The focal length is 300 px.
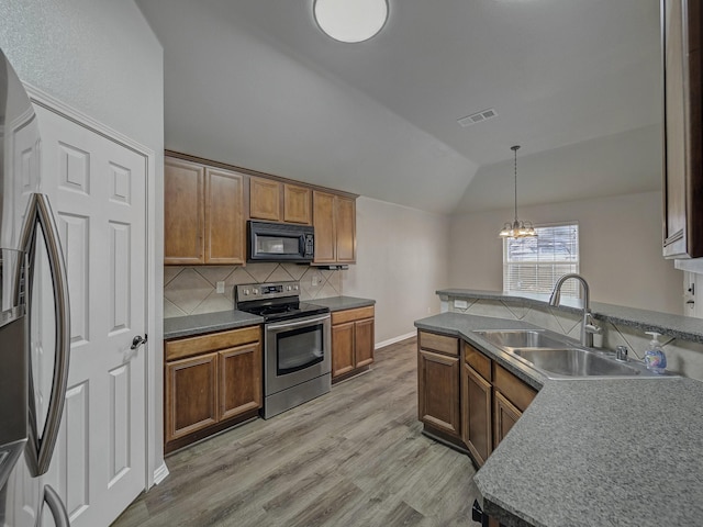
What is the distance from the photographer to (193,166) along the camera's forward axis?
2.62m

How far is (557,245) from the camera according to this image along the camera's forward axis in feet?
17.7

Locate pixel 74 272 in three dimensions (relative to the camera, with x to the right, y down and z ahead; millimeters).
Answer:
(-1303, 44, 1393)

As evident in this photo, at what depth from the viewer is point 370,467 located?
82.7 inches

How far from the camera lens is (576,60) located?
2.45 m

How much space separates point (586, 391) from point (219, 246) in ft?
9.13

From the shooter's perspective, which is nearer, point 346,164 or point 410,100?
point 410,100

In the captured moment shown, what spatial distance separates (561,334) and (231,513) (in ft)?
7.78

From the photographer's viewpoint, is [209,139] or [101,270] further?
[209,139]

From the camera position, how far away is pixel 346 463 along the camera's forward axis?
2.13 meters

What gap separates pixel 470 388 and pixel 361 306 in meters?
1.88

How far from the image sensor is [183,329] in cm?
226

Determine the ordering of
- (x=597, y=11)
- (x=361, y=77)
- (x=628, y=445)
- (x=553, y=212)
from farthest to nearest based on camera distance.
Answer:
1. (x=553, y=212)
2. (x=361, y=77)
3. (x=597, y=11)
4. (x=628, y=445)

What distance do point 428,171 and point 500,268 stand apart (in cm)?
268

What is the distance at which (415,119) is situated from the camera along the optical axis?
3.42 meters

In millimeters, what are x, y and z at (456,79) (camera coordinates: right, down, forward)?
(933, -1636, 2637)

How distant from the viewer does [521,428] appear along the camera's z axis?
88cm

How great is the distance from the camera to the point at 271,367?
9.07 feet

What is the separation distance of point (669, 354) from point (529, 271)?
15.6 feet

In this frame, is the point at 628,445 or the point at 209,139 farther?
the point at 209,139

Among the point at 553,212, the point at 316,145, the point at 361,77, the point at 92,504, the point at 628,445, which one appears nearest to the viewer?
the point at 628,445

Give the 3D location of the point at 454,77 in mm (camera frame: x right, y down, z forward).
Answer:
(902, -1635, 2604)

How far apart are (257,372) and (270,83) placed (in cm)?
254
